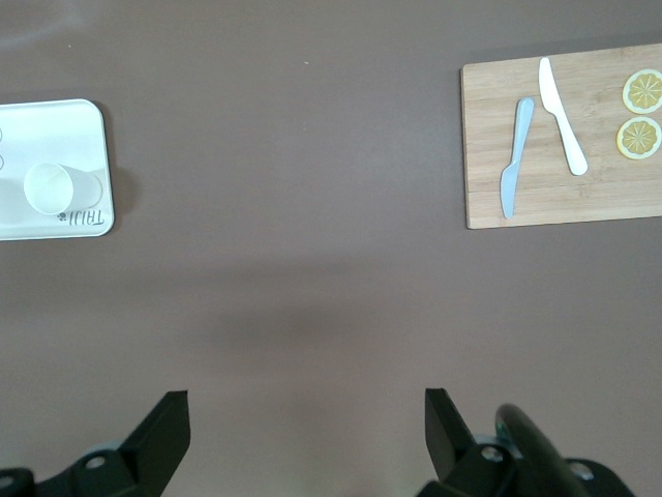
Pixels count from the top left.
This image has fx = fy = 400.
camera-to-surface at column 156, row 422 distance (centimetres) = 12
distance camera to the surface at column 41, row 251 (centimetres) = 68
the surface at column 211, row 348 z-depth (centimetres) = 68
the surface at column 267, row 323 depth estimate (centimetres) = 66
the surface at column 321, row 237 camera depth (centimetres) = 64
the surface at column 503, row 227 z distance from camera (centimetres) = 60
